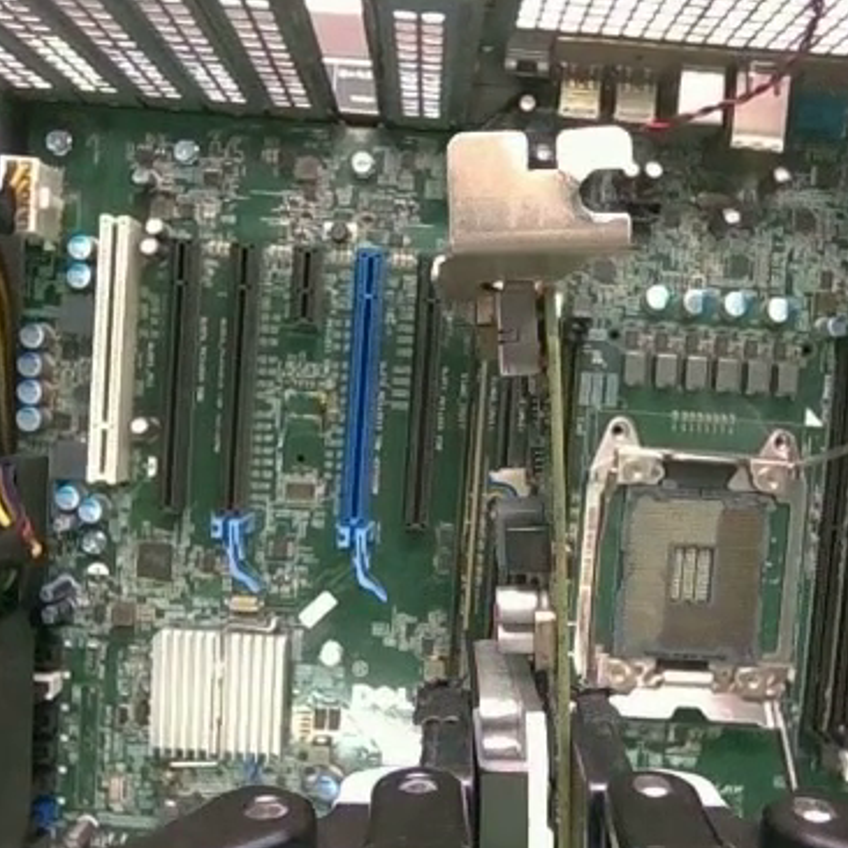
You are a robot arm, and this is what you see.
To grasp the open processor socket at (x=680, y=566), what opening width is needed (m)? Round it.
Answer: Just about 0.08 m.
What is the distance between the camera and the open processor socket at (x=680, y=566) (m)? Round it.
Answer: Roughly 0.31 m.
